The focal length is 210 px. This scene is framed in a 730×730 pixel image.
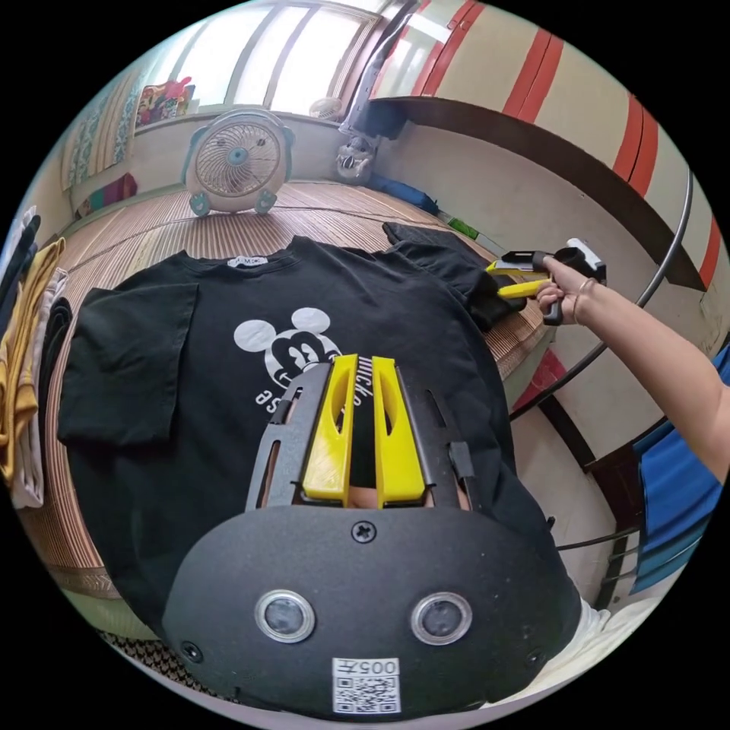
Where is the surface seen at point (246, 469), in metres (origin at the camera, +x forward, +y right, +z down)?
(0.158, -0.108, 0.087)

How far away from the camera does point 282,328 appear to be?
0.26 metres

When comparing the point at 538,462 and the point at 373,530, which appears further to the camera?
the point at 538,462

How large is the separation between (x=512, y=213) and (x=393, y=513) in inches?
64.25

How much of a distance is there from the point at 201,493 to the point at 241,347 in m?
0.16

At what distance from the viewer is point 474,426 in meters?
0.24

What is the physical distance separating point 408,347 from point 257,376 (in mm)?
201

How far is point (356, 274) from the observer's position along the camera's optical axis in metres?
0.37

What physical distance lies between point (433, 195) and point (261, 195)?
4.540 feet

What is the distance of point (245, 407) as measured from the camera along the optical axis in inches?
7.40

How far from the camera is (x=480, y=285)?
0.36 m

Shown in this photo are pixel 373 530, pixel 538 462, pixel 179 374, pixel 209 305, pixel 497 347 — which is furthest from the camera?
pixel 538 462

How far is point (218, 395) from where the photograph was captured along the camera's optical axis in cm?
18.4

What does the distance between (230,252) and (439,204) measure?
157.2 cm

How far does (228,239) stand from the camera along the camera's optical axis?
348mm

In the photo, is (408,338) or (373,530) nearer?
(373,530)

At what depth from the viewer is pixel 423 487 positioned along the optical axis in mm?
64

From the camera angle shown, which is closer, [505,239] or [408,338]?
[408,338]

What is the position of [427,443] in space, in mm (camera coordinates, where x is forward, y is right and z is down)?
(77, 22, 28)

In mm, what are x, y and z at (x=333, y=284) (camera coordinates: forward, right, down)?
(341, -61, -146)

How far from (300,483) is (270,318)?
248 mm

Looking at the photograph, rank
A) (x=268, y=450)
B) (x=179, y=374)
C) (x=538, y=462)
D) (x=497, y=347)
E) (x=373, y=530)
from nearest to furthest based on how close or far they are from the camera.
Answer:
(x=373, y=530) → (x=268, y=450) → (x=179, y=374) → (x=497, y=347) → (x=538, y=462)

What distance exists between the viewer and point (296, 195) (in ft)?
2.31
